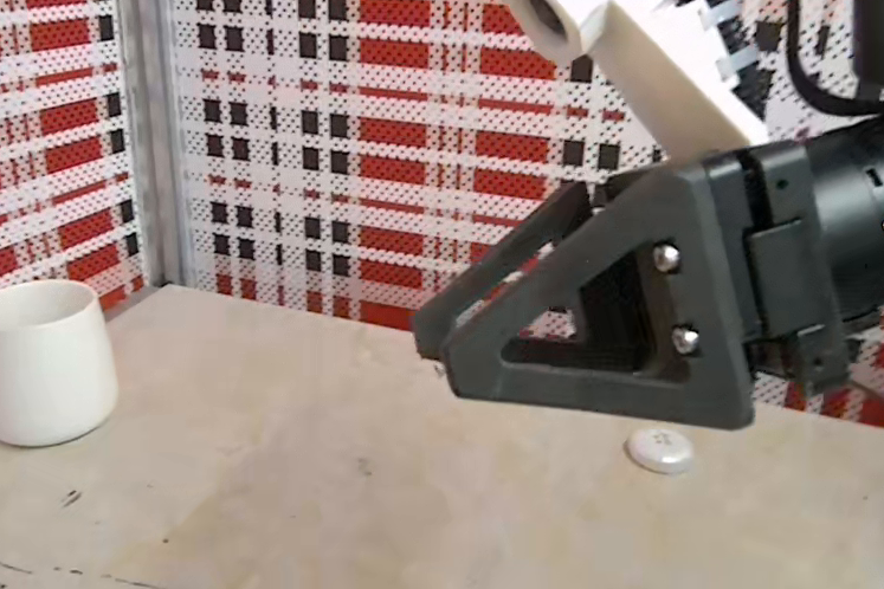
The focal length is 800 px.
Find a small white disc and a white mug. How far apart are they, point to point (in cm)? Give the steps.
Small white disc: at (662, 457), depth ≈ 57.8 cm
White mug: at (39, 397), depth ≈ 55.3 cm
Gap across the image ≈ 44.1 cm
Depth gap = 57.8 - 55.3 = 2.5 cm
Straight-line distance = √(gap across the image² + depth gap²) = √(44.1² + 2.5²) = 44.2 cm
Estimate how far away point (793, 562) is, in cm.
49.6
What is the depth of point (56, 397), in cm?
55.8
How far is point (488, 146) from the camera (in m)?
0.733
